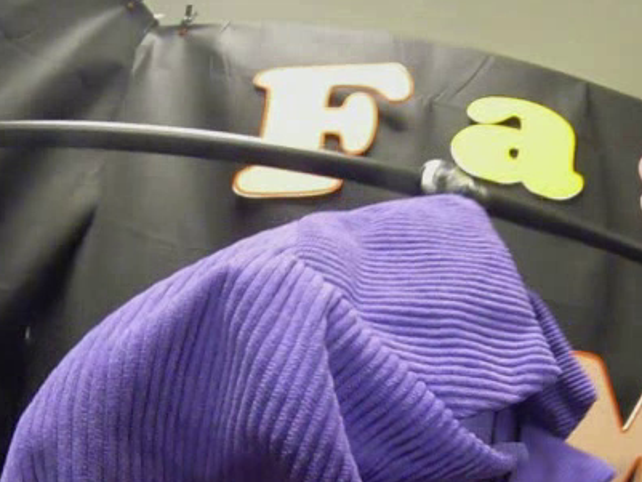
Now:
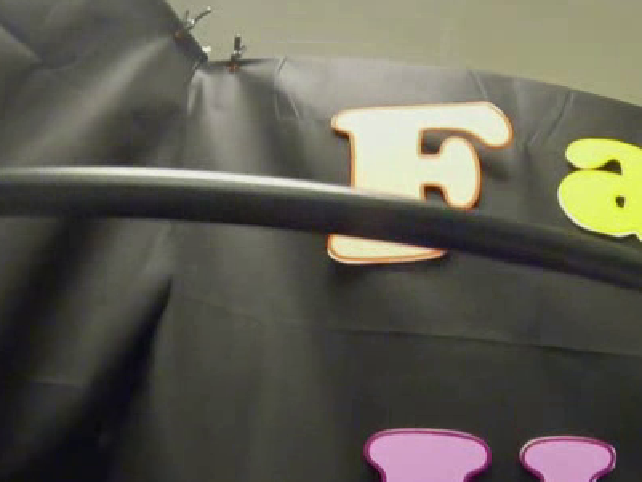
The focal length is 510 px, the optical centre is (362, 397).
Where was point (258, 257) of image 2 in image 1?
[174, 190]
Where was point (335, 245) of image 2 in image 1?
[241, 182]
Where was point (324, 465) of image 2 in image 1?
hidden
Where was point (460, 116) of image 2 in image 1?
[369, 74]
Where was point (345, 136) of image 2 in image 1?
[263, 91]
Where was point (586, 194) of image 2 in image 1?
[480, 145]
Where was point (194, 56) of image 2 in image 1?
[145, 22]
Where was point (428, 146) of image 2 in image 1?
[334, 100]
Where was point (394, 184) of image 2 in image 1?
[298, 132]
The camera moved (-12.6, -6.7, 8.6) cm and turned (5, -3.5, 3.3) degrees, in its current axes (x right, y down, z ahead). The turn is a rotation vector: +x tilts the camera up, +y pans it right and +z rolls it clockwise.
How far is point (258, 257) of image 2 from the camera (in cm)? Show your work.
Same point in image 1: (174, 190)
Lens distortion: too large to triangulate
Estimated depth ≈ 63.7 cm
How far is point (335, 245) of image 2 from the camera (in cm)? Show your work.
Same point in image 1: (241, 182)
Lens distortion: too large to triangulate
Estimated depth ≈ 64.8 cm
